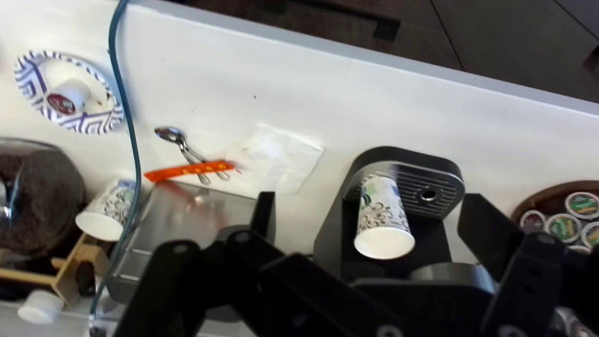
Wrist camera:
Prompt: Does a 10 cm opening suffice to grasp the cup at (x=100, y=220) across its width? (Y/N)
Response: Y.

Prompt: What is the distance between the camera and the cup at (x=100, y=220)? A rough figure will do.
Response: 60 cm.

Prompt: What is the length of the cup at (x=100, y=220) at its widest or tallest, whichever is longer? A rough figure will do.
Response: 12 cm.

